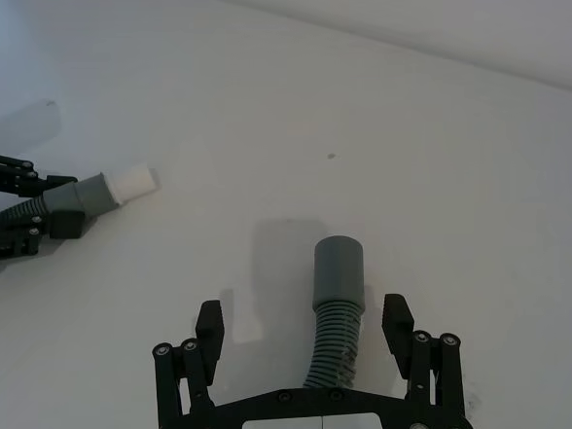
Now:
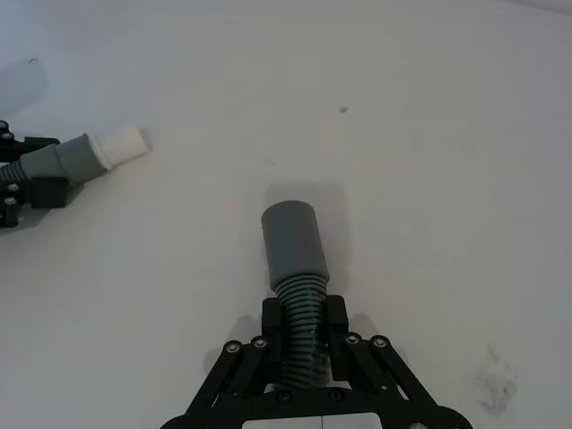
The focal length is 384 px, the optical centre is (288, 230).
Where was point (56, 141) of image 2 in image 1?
[75, 179]
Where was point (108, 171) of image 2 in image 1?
[119, 206]
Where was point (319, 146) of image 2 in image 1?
[309, 187]
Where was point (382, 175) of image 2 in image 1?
[364, 214]
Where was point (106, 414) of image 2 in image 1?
[115, 427]
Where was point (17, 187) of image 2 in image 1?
[39, 219]
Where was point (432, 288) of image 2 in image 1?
hidden
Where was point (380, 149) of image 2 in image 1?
[362, 191]
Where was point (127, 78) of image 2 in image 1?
[138, 123]
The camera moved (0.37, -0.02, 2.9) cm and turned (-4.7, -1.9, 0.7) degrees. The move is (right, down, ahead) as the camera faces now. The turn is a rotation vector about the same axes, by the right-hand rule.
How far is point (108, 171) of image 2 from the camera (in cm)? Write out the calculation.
Match in image 1: (119, 206)
Lens distortion: small
With the camera's turn undone = (119, 206) rotated by (4.7, 1.9, -0.7) degrees = (132, 177)
Parallax in x = 132 − 108 = 24 px
Pixels from centre = 132 − 288 = -156 px
Depth = (focal length × move right − pixels from centre × move ahead) ÷ parallax = (384 × 0.37 − (-156) × 2.9) ÷ 24 = (142.08 − (-452.4)) ÷ 24 = 594.48 ÷ 24 = 24.8 cm
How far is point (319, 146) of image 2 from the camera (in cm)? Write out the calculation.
Match in image 1: (309, 187)
Lens distortion: small
With the camera's turn undone = (309, 187) rotated by (4.7, 1.9, -0.7) degrees = (321, 154)
Parallax in y = 154 − 146 = 8 px, too small to triangulate
Depth by eye ≈ 23.5 cm
